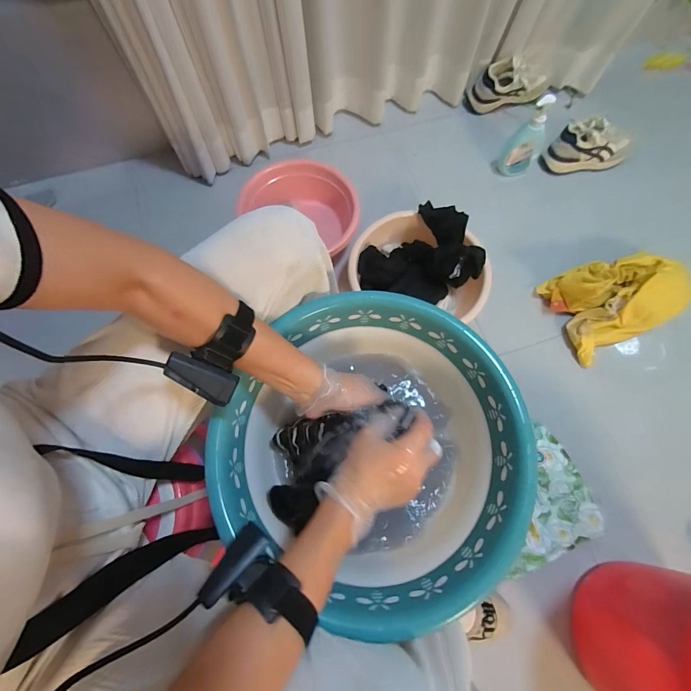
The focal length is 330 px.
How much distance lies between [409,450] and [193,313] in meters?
0.259

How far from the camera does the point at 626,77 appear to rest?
1257mm

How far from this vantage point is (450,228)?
823 millimetres

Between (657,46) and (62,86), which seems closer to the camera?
(62,86)

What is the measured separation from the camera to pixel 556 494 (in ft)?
2.315

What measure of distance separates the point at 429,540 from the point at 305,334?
1.055 ft

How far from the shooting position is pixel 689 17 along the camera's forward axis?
48.86 inches

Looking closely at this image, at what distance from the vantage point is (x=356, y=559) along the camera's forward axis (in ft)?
1.424

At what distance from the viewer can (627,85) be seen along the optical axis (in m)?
1.271

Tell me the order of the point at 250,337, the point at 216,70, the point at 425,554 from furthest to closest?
the point at 216,70 → the point at 425,554 → the point at 250,337

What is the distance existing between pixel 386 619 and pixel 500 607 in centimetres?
47.0

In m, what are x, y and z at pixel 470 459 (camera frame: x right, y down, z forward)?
(0.186, 0.169, 0.496)

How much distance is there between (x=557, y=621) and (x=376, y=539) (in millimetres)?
543

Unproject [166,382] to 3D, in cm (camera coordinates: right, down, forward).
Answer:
(-20.8, 4.3, 38.6)

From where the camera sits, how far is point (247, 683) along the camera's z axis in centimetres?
23.3

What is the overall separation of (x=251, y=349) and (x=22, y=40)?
3.531 feet

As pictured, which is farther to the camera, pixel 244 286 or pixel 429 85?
pixel 429 85

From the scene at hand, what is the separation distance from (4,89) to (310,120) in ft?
2.627

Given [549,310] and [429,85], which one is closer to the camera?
[549,310]

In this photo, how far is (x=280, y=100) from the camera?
37.85 inches

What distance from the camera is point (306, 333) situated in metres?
0.462

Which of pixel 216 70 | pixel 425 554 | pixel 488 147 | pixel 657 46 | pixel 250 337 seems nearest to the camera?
pixel 250 337

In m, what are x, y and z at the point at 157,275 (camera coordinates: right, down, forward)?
(-0.165, -0.061, 0.291)
